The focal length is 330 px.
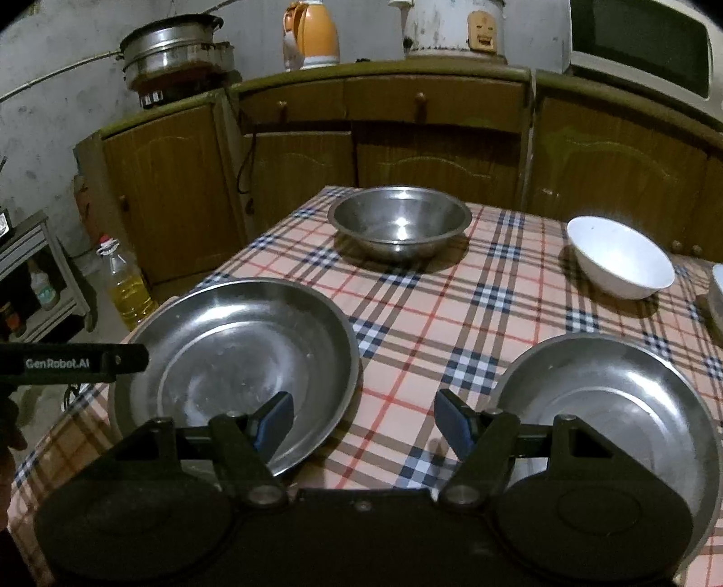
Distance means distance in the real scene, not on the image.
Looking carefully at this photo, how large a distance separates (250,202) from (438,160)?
0.608 metres

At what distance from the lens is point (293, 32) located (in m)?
0.621

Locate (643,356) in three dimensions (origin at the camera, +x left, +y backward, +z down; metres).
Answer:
(-0.245, -0.218, 0.036)

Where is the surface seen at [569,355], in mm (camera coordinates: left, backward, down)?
(-169, -240, 33)

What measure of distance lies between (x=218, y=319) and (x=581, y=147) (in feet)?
2.143

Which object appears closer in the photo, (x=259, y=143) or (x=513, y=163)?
(x=513, y=163)

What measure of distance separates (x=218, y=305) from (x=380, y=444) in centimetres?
20.9

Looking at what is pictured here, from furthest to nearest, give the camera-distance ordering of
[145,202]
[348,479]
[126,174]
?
1. [145,202]
2. [126,174]
3. [348,479]

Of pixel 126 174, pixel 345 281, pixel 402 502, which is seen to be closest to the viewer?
pixel 402 502

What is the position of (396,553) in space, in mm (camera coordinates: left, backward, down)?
(-5, -42, 36)

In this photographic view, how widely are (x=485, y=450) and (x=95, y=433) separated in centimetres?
30.2

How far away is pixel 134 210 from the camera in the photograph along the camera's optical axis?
2.782 feet

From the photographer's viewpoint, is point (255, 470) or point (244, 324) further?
point (244, 324)

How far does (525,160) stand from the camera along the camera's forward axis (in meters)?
0.553

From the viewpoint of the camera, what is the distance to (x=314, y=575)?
3.7 centimetres

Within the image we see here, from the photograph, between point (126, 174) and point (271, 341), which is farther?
point (126, 174)

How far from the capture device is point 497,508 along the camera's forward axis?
0.160 ft

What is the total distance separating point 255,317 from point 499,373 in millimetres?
226

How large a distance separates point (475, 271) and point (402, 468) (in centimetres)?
24.2

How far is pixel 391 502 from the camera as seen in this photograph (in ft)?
0.178

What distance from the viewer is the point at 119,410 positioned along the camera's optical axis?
206 mm

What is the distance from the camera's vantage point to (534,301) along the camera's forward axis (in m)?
0.318

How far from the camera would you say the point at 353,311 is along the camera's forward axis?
325 millimetres
